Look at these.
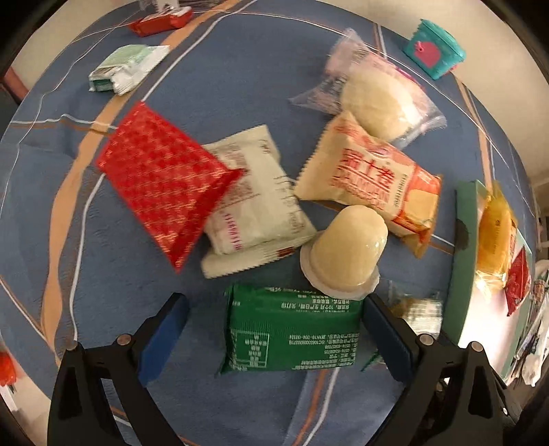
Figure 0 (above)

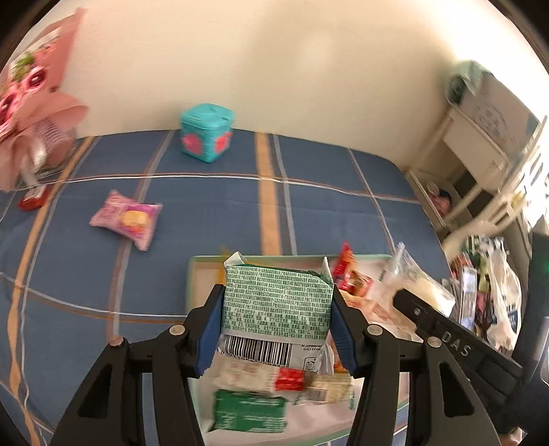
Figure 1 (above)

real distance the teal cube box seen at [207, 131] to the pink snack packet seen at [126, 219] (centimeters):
18
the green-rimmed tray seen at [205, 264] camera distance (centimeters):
24
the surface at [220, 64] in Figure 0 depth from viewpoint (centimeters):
11
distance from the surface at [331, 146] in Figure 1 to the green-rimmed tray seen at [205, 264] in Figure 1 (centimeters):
42
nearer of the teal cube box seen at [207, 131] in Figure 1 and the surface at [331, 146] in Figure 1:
teal cube box seen at [207, 131] in Figure 1
